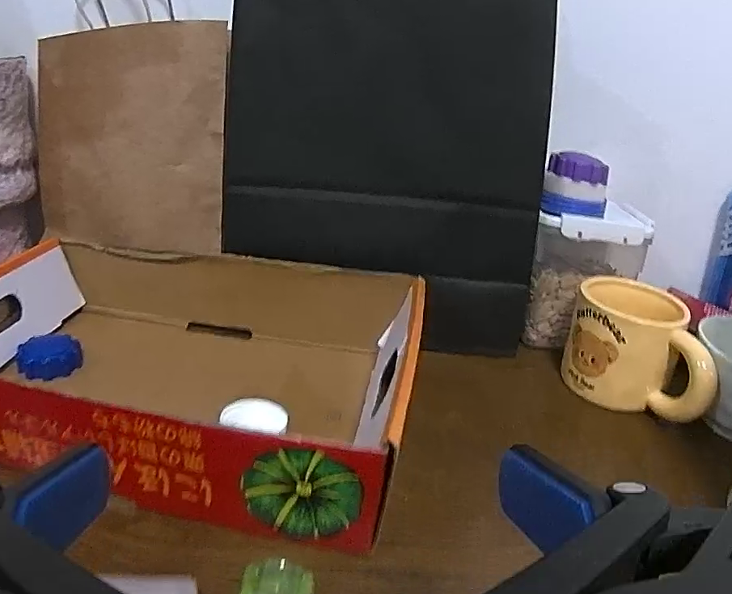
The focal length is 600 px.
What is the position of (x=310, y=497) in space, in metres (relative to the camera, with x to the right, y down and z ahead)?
(-0.025, 0.096, 0.277)

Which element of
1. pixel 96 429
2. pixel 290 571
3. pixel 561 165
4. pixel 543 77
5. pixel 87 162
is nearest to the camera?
pixel 290 571

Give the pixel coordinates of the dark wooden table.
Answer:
[467, 410]

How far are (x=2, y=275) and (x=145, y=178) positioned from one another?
0.16 metres

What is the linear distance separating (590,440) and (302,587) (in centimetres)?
25.2

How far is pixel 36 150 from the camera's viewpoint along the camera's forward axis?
21.49 inches

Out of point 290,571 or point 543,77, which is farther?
point 543,77

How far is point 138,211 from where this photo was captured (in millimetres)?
525

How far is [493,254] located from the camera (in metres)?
0.49

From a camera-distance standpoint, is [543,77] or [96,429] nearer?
[96,429]

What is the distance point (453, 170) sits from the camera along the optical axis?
0.47 metres

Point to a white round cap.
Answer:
(255, 415)

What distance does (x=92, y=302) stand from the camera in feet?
1.71

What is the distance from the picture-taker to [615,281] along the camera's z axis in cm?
49.2

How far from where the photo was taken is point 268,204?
0.48 meters

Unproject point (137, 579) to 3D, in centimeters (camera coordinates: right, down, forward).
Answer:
(-9.0, 11.5, 21.1)

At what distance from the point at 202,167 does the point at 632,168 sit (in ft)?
1.41

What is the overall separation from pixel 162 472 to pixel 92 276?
0.952ft

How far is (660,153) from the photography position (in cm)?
56.7
